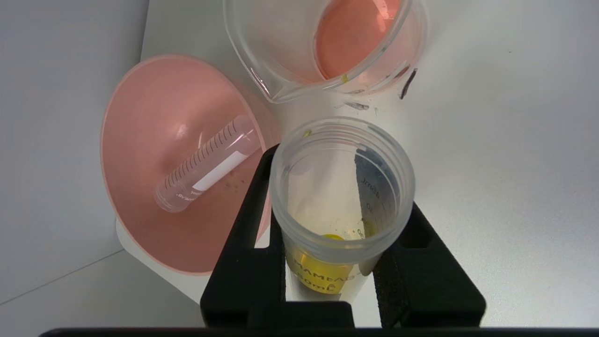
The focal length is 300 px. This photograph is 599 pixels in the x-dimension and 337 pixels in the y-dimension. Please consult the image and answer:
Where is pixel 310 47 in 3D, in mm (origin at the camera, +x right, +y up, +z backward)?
(11, 87, -223)

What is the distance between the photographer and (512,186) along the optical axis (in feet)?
0.63

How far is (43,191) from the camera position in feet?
0.88

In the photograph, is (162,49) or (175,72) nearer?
(175,72)

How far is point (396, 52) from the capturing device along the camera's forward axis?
0.669ft

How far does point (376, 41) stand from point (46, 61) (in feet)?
0.82

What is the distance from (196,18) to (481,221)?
0.28 metres

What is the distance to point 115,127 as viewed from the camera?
0.754 ft

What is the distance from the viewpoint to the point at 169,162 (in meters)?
0.27

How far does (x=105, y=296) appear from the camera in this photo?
0.38 m

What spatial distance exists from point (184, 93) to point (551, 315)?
0.30m

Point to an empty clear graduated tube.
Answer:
(210, 164)

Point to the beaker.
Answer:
(262,42)

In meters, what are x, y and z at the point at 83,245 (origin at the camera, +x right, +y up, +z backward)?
(-0.231, -0.086, -0.324)

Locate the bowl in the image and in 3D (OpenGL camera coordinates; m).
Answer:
[140, 220], at (-0.125, -0.043, -0.241)

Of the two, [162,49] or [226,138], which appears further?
[162,49]

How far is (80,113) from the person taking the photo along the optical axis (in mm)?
270

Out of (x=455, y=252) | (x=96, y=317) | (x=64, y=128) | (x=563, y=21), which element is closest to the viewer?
(x=563, y=21)

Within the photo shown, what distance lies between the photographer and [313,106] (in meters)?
0.24

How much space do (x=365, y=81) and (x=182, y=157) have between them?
6.68 inches
